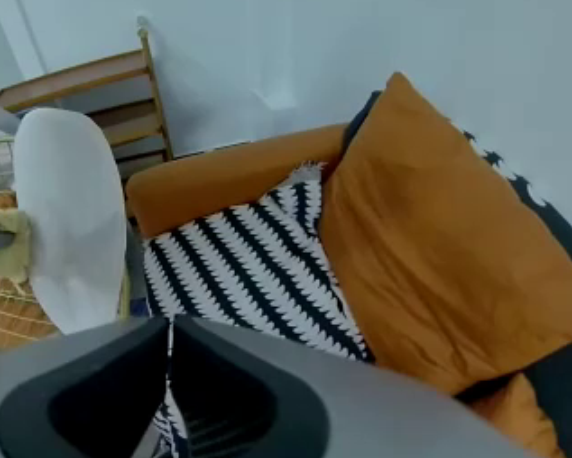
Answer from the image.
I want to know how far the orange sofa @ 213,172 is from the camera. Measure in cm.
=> 58.7 cm.
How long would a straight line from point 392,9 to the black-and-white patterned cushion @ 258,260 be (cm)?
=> 65.8 cm.
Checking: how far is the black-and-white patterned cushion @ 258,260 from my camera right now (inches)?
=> 23.7 in.
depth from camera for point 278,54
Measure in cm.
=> 103.6 cm.
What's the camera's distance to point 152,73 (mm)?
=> 677 mm.
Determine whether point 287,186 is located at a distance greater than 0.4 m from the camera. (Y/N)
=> Y.
